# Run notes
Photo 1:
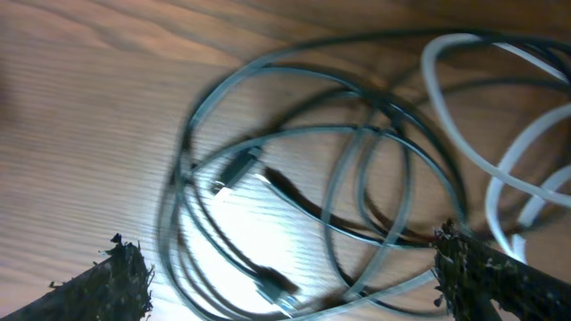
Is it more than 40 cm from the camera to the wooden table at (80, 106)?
No.
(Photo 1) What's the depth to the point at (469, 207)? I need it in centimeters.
19.2 cm.
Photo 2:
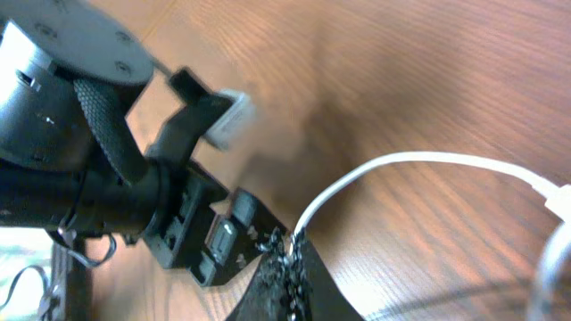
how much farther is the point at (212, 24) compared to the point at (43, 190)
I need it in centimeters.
38.6 cm.
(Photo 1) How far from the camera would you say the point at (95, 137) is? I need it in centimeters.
19.5 cm.
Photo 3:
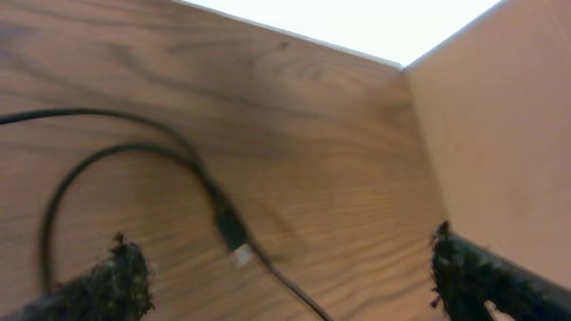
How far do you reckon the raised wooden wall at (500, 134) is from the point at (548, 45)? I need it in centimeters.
10.2 cm.
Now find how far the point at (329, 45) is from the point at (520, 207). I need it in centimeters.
29.6 cm.
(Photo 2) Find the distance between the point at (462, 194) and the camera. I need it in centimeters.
20.0 cm.
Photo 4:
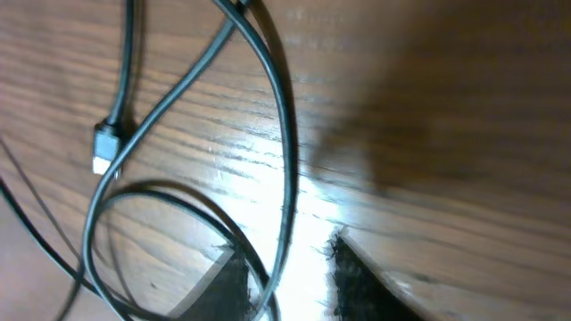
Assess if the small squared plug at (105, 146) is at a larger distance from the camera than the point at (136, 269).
No.
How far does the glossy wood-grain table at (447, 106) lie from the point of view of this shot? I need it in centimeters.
9.3 cm.
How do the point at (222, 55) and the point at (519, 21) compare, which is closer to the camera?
The point at (519, 21).
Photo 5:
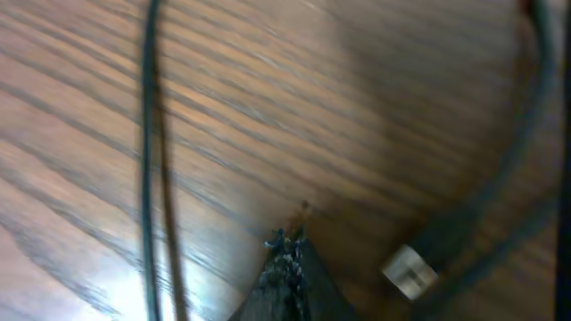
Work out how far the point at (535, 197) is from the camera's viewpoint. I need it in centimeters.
10.4 cm.
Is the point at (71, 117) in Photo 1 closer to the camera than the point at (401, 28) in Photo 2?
Yes.
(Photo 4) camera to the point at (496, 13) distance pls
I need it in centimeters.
8.0 cm.
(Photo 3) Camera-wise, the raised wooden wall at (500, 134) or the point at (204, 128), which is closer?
The point at (204, 128).
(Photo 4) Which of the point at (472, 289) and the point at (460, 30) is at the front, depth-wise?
The point at (460, 30).
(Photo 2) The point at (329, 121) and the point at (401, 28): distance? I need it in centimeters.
11.6 cm.
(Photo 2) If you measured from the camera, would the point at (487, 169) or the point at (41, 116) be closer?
The point at (41, 116).
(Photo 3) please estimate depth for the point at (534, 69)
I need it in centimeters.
31.9 cm.
